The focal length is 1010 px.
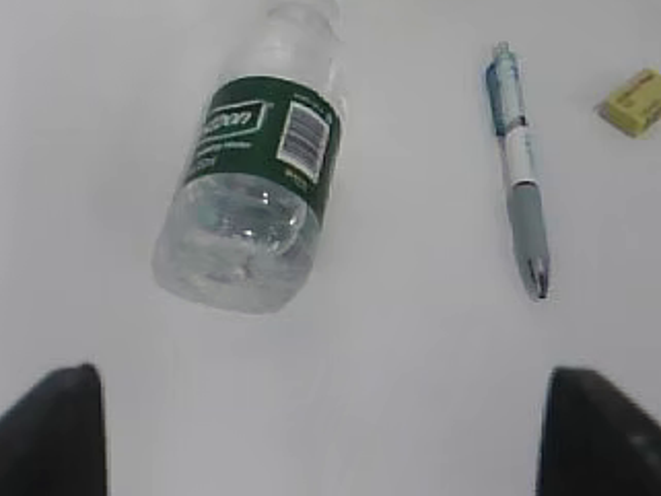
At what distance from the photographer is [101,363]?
388mm

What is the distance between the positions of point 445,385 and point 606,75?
189 millimetres

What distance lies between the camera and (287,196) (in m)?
0.376

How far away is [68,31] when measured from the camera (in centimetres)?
50.1

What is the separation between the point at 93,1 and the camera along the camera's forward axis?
0.516 m

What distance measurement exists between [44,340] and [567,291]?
0.679 ft

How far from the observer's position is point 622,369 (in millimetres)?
390

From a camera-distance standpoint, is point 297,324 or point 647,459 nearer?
point 647,459

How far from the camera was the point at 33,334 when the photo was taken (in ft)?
1.298

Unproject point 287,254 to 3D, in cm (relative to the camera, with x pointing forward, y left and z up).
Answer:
(37.9, 1.6, -0.2)

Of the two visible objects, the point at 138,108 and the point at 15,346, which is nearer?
the point at 15,346

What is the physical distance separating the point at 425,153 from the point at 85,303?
16.2cm

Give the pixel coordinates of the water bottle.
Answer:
[252, 153]

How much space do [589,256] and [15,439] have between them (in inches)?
13.78

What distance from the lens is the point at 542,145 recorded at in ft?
1.500

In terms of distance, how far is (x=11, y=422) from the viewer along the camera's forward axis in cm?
10.2

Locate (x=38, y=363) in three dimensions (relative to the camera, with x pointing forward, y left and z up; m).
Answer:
(0.388, 0.112, -0.044)

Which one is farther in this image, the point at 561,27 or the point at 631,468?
the point at 561,27
